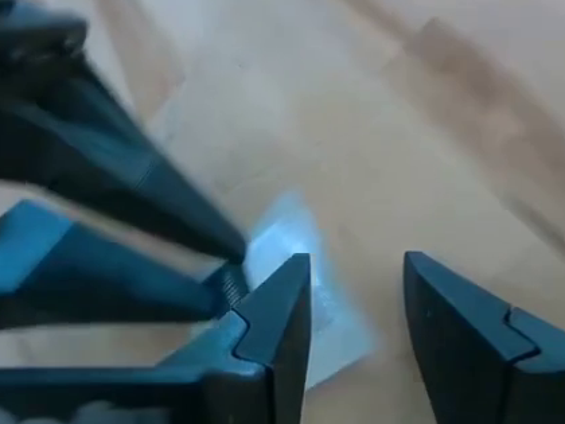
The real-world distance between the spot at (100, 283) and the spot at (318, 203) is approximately 63 mm.
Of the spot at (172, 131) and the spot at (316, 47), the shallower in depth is the spot at (316, 47).
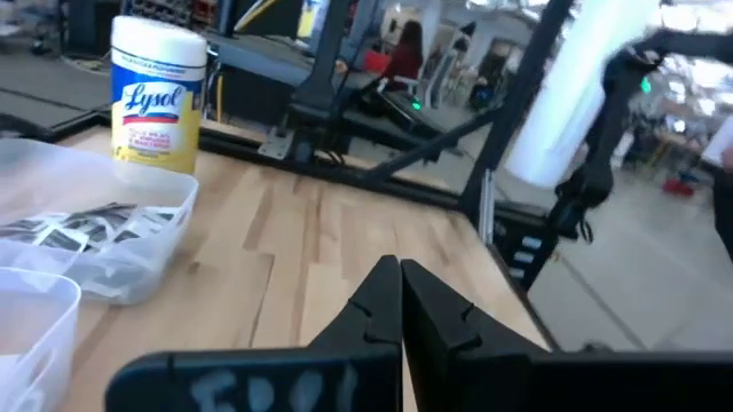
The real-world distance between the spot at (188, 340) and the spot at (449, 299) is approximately 323 mm.
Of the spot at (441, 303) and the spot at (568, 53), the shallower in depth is the spot at (441, 303).
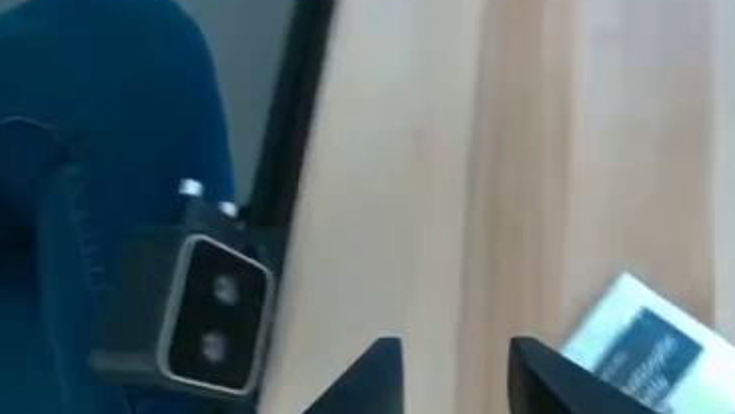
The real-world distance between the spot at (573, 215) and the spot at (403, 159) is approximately 64 mm.
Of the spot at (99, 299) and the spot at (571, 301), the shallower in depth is the spot at (571, 301).
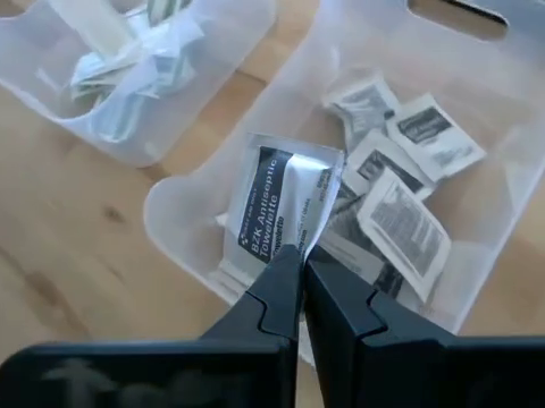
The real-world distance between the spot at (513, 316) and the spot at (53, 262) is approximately 292 mm.
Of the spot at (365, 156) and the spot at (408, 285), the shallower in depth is the spot at (408, 285).
